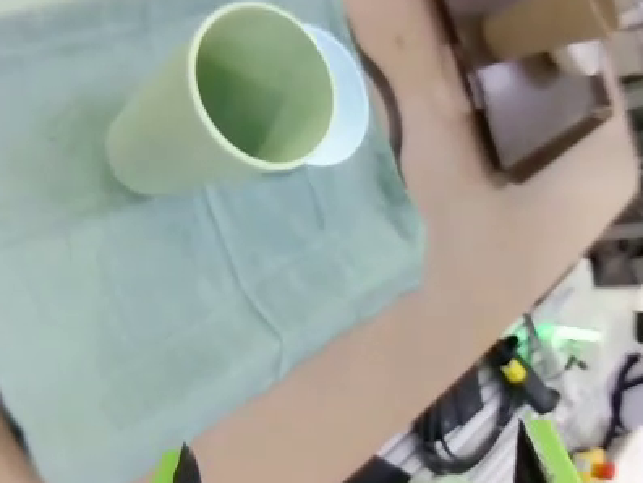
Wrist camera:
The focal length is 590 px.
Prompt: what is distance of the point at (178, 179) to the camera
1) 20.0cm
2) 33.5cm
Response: 2

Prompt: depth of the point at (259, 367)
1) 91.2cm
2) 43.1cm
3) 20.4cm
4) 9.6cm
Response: 2

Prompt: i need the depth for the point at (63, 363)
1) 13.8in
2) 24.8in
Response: 1

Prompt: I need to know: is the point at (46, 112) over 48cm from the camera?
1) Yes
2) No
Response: 2

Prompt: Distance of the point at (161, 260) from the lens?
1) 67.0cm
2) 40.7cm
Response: 2

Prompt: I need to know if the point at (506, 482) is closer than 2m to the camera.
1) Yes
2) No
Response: 1

